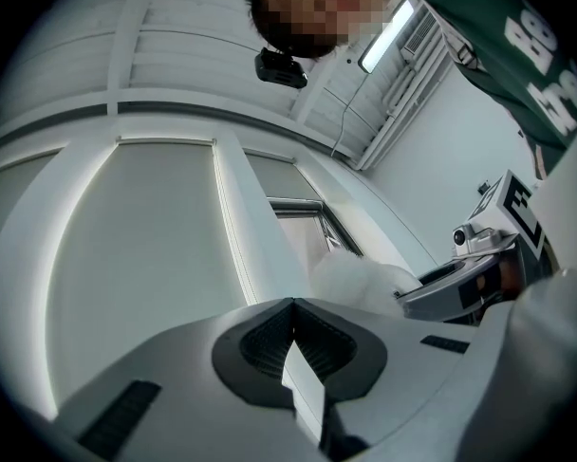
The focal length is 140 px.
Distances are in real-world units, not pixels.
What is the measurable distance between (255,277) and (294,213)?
2.363ft

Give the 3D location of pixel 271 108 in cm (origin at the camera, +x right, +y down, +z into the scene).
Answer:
(-16.6, -120.6, 114.9)

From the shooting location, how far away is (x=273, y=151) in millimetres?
1255

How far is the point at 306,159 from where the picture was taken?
130.0cm

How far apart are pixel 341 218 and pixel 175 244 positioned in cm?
103.9

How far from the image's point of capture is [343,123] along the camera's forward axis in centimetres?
153.0

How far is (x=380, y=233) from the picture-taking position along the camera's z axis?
0.83m

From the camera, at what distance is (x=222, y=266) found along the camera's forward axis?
1.518 feet

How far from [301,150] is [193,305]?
4.899ft

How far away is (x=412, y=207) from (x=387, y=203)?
2.312ft

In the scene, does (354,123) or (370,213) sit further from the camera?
(354,123)

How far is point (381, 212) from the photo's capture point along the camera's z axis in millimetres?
1051

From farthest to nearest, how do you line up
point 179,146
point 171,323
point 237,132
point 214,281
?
point 237,132, point 179,146, point 214,281, point 171,323

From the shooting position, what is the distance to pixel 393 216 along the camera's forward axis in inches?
47.40

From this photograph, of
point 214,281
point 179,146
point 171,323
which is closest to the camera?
point 171,323

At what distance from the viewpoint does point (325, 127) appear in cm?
151.6

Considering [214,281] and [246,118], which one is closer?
[214,281]

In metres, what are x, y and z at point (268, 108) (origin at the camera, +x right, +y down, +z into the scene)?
(-0.202, -1.195, 1.136)

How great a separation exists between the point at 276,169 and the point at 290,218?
1.544ft

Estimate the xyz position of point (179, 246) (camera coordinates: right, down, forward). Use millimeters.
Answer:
(-382, 53, 433)

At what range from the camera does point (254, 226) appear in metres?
0.40

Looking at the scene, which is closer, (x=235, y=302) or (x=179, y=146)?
(x=235, y=302)

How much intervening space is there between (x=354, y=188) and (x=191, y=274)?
126.2cm
